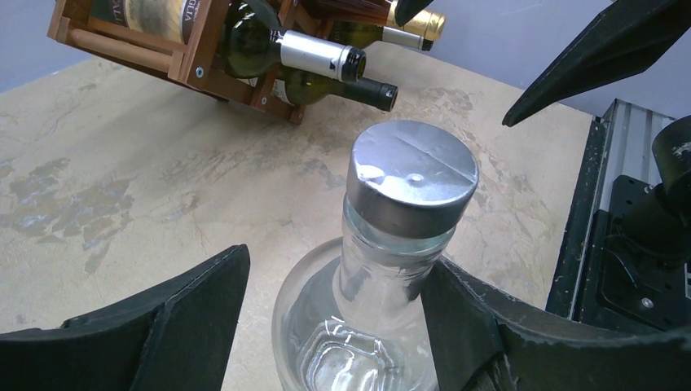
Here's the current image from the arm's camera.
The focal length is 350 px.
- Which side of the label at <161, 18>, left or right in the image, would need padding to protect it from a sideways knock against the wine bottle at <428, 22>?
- Right.
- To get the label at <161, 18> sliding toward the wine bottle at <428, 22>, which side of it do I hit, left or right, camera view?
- Left.
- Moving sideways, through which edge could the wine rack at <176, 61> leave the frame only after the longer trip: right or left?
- Right.
